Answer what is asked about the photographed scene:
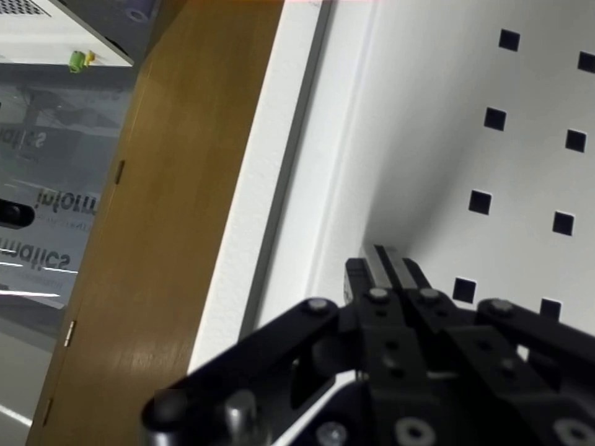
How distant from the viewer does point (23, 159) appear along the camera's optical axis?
2.25 metres

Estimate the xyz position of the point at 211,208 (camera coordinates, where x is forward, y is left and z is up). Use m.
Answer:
(1.547, 0.313, 0.053)

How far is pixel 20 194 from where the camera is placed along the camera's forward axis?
7.247ft

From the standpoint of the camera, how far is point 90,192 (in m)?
2.01

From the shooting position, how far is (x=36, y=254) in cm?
206.7

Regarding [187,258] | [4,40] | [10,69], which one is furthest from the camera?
[10,69]

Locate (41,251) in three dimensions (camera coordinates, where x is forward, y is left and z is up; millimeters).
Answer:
(2055, 1241, -140)

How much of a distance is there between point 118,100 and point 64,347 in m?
1.15

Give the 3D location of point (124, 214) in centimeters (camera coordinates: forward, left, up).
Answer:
(168.2, 68.6, 3.6)

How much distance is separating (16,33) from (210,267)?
1334 mm

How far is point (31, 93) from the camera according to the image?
7.650ft

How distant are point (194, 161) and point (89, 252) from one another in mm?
574

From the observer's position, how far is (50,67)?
91.02 inches

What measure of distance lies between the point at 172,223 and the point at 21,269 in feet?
3.42

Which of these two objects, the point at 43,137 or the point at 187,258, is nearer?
the point at 187,258

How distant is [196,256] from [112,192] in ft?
1.66

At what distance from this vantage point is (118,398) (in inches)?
59.60

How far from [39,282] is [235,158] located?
3.964 ft

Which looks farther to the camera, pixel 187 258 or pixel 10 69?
pixel 10 69

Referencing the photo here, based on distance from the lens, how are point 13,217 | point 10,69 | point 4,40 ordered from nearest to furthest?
point 13,217 → point 4,40 → point 10,69

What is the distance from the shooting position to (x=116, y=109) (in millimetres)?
2039

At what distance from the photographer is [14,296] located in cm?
206.2
